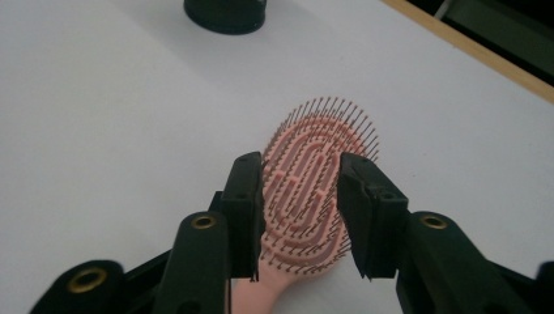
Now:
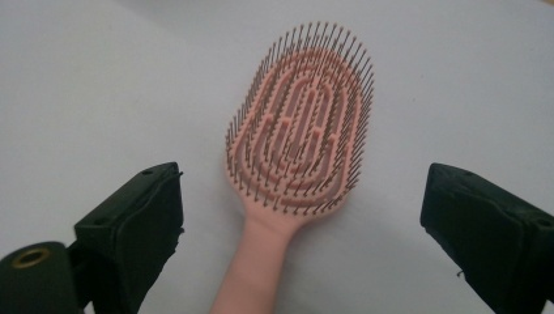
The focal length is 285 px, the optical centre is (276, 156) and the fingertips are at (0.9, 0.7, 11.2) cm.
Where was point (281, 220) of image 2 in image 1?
[274, 275]
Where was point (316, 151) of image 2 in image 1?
[316, 213]
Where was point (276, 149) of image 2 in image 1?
[280, 206]
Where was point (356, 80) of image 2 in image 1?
[362, 152]
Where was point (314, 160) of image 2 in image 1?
[313, 221]
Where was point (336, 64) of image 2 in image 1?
[347, 135]
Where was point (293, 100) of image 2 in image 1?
[303, 160]
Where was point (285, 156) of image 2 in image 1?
[288, 213]
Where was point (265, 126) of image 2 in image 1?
[274, 181]
